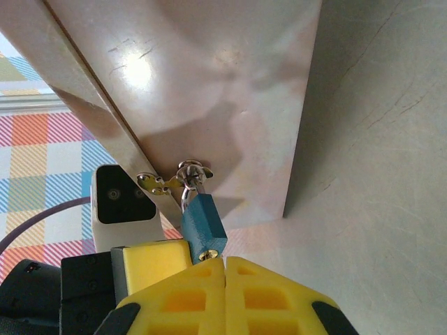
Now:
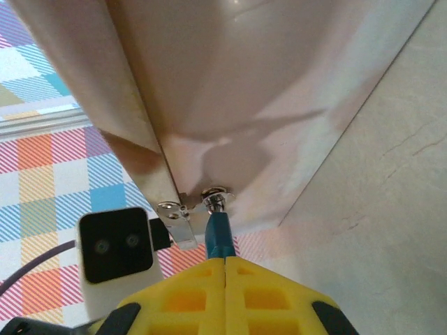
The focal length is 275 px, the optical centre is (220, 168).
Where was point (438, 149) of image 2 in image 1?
[380, 122]
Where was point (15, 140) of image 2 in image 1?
[11, 116]
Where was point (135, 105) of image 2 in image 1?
moved
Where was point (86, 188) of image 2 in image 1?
[78, 170]
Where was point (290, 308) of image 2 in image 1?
on the gripper
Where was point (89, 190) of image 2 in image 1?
[81, 172]
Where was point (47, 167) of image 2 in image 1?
[41, 145]
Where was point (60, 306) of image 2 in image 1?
hidden
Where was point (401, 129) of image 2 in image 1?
[362, 111]
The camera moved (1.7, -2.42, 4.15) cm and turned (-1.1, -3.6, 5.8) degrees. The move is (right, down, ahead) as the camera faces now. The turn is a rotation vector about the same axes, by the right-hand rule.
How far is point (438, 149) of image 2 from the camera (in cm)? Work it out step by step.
Same point in image 1: (380, 122)
Lens distortion: small
Without the rotation = (380, 122) rotated by (1.1, 3.6, -5.8) degrees = (399, 97)
Parallax in y = 97 − 149 = -52 px
Pixels from centre = 97 − 168 = -71 px
Depth = (focal length × move down − pixels from centre × move ahead) ÷ parallax = (275 × (-2.42) − (-71) × 4.15) ÷ (-52) = (-665.5 − (-294.65)) ÷ (-52) = -370.85 ÷ (-52) = 7.1 cm
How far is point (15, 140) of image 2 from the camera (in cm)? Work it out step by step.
Same point in image 1: (11, 116)
Lens distortion: small
Without the rotation = (11, 116) rotated by (1.1, 3.6, -5.8) degrees = (32, 133)
Parallax in x = 32 − 15 = 17 px
Pixels from centre = 32 − 220 = -188 px
Depth = (focal length × move right − pixels from centre × move ahead) ÷ parallax = (275 × 1.7 − (-188) × 4.15) ÷ 17 = (467.5 − (-780.2)) ÷ 17 = 1247.7 ÷ 17 = 73.4 cm
